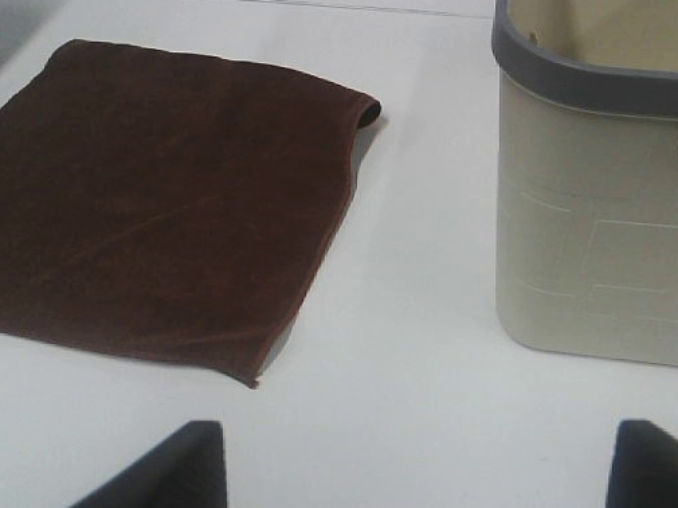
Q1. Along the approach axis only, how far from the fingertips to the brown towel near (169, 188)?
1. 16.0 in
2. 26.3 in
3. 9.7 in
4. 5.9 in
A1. 1

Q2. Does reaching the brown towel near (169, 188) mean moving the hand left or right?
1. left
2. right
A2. 1

